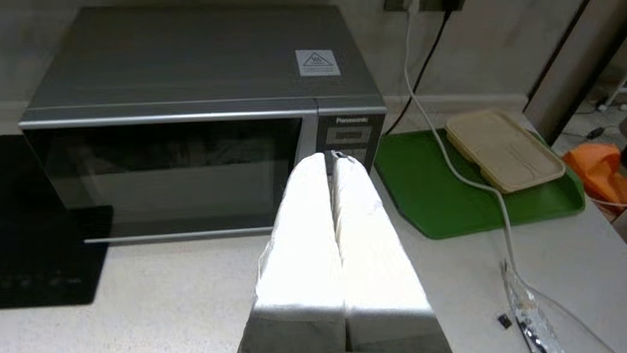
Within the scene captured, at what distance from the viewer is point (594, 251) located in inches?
28.87

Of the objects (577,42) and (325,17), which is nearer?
(325,17)

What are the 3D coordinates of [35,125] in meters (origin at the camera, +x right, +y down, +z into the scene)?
(-0.342, -0.063, 0.457)

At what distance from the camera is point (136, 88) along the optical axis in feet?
1.659

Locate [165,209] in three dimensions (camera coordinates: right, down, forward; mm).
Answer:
(-238, 53, 607)

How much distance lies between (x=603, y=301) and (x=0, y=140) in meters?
1.227

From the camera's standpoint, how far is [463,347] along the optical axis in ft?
1.990

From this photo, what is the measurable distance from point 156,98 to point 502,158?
0.734 meters

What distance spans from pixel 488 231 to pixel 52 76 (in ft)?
2.524

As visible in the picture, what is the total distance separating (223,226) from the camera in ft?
2.151

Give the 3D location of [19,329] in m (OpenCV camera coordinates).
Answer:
(-0.447, 0.233, 0.551)

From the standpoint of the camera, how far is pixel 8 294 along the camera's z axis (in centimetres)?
58.4

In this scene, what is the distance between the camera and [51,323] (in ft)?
1.841

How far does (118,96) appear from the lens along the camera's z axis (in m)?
0.493

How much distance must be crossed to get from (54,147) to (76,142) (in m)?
0.031

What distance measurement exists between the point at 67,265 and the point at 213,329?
28.1cm

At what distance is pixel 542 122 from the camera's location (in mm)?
1179

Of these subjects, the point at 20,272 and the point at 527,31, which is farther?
the point at 527,31

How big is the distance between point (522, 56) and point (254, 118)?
801 mm

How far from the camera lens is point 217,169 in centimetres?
56.4
